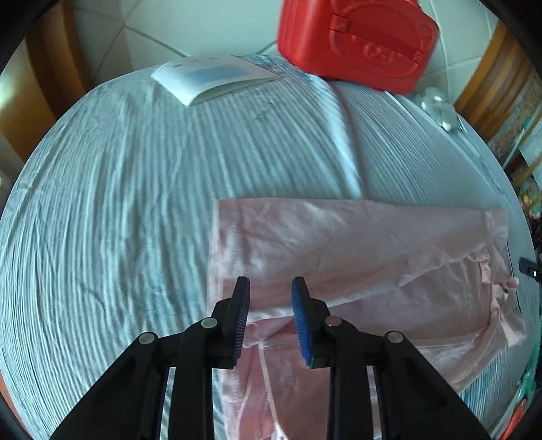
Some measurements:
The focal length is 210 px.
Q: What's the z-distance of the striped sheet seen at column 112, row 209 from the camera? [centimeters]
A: Around 15.3 centimeters.
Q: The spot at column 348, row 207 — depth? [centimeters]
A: Looks like 17.2 centimeters.
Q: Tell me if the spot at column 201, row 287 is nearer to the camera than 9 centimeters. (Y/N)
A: N
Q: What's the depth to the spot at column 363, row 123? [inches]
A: It's about 9.8 inches away.
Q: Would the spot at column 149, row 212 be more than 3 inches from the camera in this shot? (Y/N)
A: Y
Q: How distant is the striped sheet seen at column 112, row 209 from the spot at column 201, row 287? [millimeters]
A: Just about 115 millimeters.
